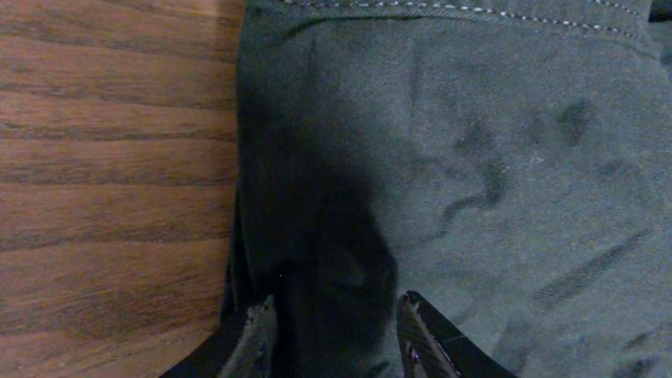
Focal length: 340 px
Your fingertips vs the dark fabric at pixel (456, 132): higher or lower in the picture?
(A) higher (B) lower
(B) lower
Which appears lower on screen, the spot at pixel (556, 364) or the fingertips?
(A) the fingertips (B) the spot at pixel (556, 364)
(B) the spot at pixel (556, 364)
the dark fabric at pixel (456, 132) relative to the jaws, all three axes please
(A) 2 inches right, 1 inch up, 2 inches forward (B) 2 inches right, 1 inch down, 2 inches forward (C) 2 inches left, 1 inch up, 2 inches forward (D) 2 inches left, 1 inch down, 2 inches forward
(A) 2 inches right, 1 inch up, 2 inches forward
